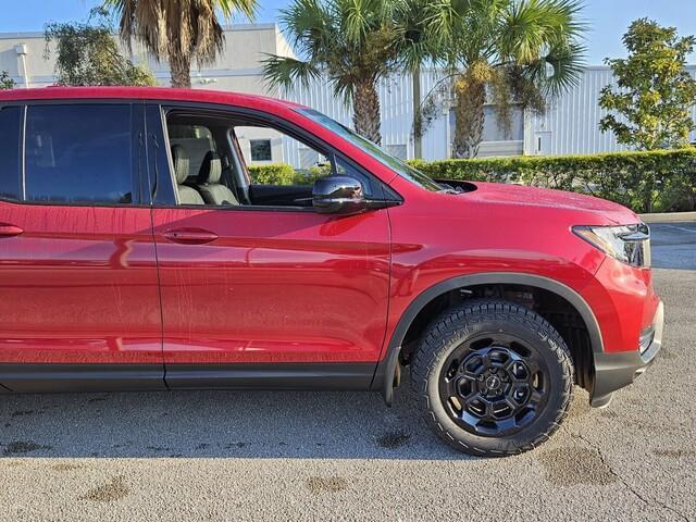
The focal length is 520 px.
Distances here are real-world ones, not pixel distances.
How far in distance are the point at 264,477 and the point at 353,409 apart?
0.84m

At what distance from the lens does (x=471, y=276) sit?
2.56m

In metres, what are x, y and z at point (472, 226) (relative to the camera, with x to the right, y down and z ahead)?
(0.61, -0.17, 2.56)

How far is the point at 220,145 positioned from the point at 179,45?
6.60m

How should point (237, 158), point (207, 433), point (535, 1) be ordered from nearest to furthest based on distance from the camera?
point (207, 433) → point (237, 158) → point (535, 1)

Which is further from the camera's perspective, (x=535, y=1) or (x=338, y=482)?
(x=535, y=1)

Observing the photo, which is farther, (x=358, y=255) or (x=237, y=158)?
(x=237, y=158)

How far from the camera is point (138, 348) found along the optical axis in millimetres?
2668

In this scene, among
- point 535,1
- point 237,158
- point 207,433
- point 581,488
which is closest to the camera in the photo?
point 581,488

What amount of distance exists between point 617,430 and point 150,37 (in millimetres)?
9154

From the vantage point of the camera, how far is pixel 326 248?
256cm

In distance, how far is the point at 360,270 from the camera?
256 centimetres

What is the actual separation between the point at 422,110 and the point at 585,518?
1181 centimetres

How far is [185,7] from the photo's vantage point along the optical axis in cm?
888

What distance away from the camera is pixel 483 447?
272cm

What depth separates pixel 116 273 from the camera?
2576 mm

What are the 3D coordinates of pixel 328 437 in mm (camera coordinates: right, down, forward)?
(-109, 1014, 2994)

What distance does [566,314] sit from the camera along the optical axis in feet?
9.02

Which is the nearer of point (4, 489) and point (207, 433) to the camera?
point (4, 489)

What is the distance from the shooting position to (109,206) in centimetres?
262

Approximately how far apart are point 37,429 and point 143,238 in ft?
5.05

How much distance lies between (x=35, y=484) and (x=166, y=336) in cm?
98

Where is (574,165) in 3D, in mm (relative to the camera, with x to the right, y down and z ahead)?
(4547, -1908, 10461)
